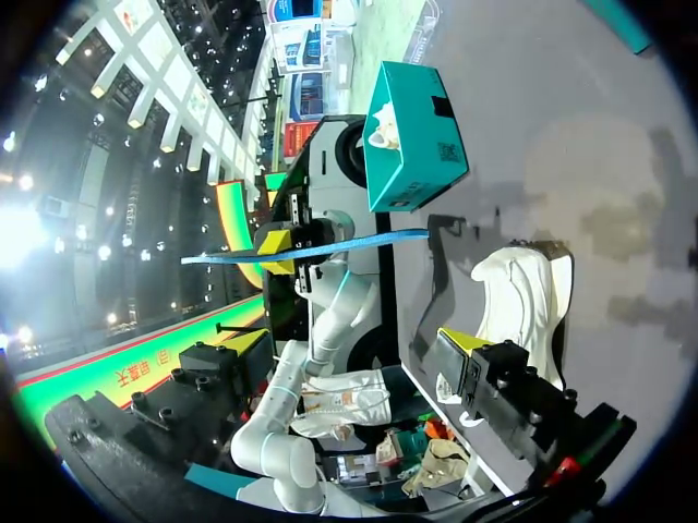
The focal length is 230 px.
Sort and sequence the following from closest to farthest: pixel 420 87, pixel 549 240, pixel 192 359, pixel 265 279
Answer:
pixel 192 359, pixel 549 240, pixel 420 87, pixel 265 279

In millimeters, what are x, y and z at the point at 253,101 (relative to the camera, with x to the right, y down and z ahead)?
(-3721, -5522, 6662)

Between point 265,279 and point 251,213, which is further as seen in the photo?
point 251,213

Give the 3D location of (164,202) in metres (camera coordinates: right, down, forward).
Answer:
(-5.037, -1.299, 4.498)

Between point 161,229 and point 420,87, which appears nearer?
point 420,87

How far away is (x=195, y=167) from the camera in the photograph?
213.40 inches

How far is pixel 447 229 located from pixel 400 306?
0.523 meters

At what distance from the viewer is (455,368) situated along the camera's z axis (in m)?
0.088

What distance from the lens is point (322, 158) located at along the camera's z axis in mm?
2717

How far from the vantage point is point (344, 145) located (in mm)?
2755

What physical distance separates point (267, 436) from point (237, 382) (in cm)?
50.3

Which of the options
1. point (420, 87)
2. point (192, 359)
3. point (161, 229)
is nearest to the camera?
point (192, 359)

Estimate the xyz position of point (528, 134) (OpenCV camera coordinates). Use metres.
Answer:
(0.241, -0.162, 0.222)

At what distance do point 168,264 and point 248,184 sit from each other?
144.70 inches

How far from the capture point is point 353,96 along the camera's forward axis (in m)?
5.168

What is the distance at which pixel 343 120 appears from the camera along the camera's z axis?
2.821 metres

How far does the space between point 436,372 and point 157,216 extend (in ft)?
21.644

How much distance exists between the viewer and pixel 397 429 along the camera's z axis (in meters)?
1.993

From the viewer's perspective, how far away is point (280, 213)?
265.9 centimetres

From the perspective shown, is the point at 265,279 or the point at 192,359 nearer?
the point at 192,359

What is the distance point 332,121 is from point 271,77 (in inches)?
269.01

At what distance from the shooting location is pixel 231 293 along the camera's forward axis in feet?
22.537

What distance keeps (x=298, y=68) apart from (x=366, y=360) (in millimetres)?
8002
